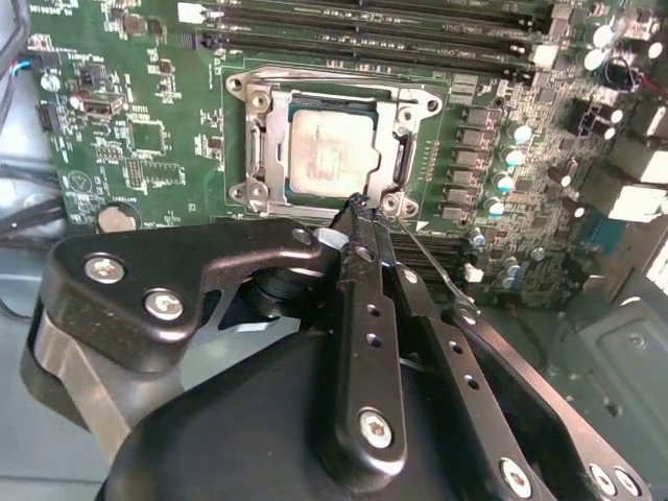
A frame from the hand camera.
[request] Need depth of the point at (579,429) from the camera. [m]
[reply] 0.087 m
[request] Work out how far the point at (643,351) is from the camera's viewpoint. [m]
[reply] 0.185 m
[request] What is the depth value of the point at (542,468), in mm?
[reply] 85 mm
